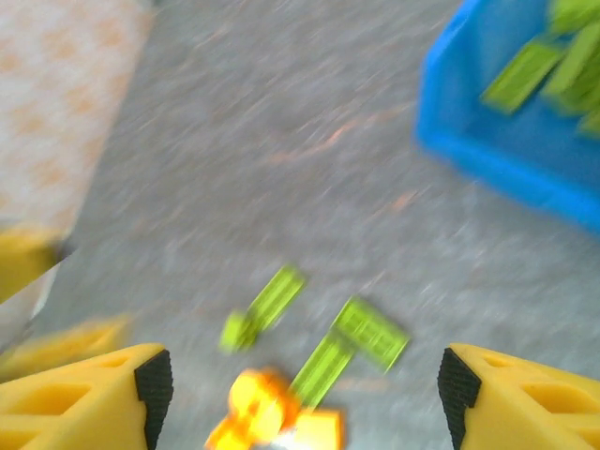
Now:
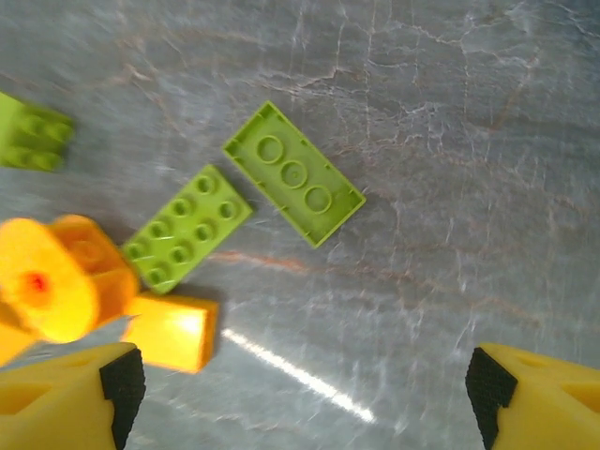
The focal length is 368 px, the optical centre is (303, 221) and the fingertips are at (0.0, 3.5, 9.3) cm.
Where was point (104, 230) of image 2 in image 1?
[282, 373]
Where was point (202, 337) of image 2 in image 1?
[337, 432]
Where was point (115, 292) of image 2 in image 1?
[289, 409]
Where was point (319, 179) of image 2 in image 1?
[383, 332]
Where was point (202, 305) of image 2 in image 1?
[334, 414]
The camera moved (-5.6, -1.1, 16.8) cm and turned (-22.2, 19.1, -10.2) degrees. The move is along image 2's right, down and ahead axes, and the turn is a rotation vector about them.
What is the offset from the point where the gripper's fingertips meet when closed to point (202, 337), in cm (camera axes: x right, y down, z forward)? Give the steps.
In image 1: (337, 432)
Lens distortion: small
With the camera's turn undone = (337, 432) rotated by (22.2, -19.1, 10.2) degrees = (192, 266)
Disparity in y = 266 − 337 = -71 px
Pixels from centre = 266 − 221 = 45 px
Depth = (focal length × move down − pixels from centre × move ahead) / disparity = (368 × (-1.1) − 45 × 16.8) / (-71) = (-404.8 − 756) / (-71) = -1160.8 / (-71) = 16.3 cm
Right of the camera = (x − centre x) × depth / focal length = (202 − 303) × 16.3 / 368 = -4.5 cm
Down from the camera = (y − centre y) × depth / focal length = (337 − 221) × 16.3 / 368 = 5.1 cm
Offset = (right, down, depth) − fingertips = (-4.5, 5.1, 16.3) − (0.0, 3.5, 9.3) = (-4.5, 1.6, 7.0) cm
Is that point where the fingertips would close? no
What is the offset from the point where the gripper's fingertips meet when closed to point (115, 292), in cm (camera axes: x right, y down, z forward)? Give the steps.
In image 1: (289, 409)
Lens distortion: small
With the camera's turn undone = (289, 409) rotated by (22.2, -19.1, 10.2) degrees = (147, 244)
Disparity in y = 244 − 292 = -48 px
Pixels from centre = 244 − 221 = 23 px
Depth = (focal length × move down − pixels from centre × move ahead) / disparity = (368 × (-1.1) − 23 × 16.8) / (-48) = (-404.8 − 386.4) / (-48) = -791.2 / (-48) = 16.5 cm
Right of the camera = (x − centre x) × depth / focal length = (115 − 303) × 16.5 / 368 = -8.4 cm
Down from the camera = (y − centre y) × depth / focal length = (292 − 221) × 16.5 / 368 = 3.2 cm
Offset = (right, down, depth) − fingertips = (-8.4, 3.2, 16.5) − (0.0, 3.5, 9.3) = (-8.4, -0.3, 7.2) cm
Is that point where the fingertips would close? no
